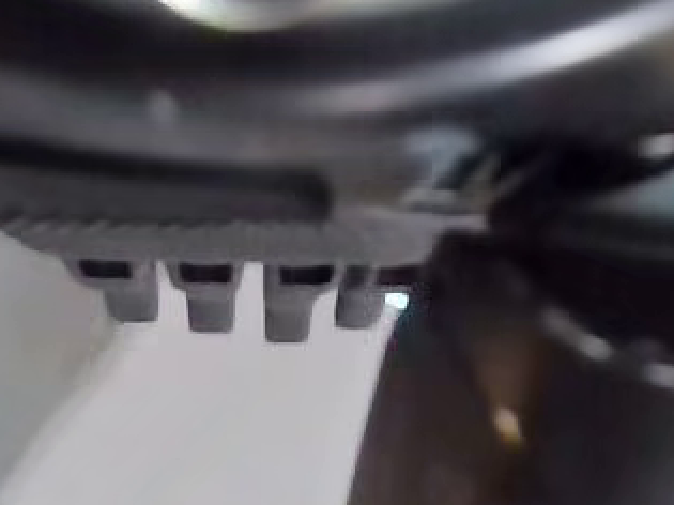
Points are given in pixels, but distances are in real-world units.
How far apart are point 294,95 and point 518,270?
2.3cm

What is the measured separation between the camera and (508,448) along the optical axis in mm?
50

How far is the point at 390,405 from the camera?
0.06 m

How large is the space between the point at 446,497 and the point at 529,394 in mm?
11

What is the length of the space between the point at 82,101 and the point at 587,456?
47 millimetres

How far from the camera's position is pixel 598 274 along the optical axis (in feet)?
0.18

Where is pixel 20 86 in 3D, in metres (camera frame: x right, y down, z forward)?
(-0.025, -0.013, 0.051)

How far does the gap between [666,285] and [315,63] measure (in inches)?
1.28

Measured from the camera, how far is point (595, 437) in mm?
47

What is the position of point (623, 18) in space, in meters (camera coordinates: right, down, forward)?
(0.020, -0.016, 0.053)

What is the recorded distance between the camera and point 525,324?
0.05 metres

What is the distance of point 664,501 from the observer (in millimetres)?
46

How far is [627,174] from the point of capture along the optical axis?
0.195ft

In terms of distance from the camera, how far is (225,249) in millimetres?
79

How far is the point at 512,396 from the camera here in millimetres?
50

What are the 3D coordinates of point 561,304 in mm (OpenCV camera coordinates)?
(17, 4, 51)
